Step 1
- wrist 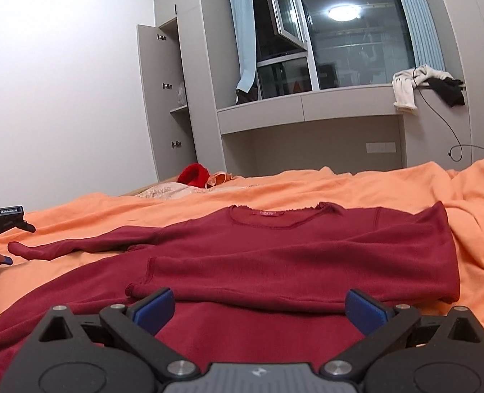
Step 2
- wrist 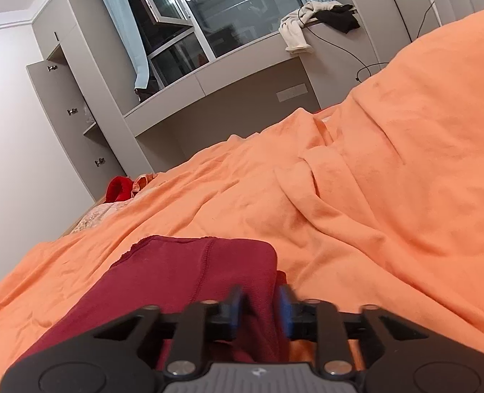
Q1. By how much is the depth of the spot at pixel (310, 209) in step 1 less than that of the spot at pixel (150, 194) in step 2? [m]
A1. 0.23 m.

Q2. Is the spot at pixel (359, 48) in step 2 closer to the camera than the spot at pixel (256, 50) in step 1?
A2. Yep.

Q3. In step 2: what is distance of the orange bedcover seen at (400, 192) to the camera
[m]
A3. 0.22 m.

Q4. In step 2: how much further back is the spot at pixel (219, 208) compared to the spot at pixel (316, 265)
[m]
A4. 0.18 m.

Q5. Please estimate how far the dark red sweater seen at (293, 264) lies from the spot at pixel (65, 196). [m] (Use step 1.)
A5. 1.86 m.

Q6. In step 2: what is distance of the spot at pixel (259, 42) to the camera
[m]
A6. 1.51 m.

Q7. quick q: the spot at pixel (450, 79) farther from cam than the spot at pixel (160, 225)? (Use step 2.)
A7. Nope.

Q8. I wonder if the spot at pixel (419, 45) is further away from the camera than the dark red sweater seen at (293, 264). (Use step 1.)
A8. Yep.

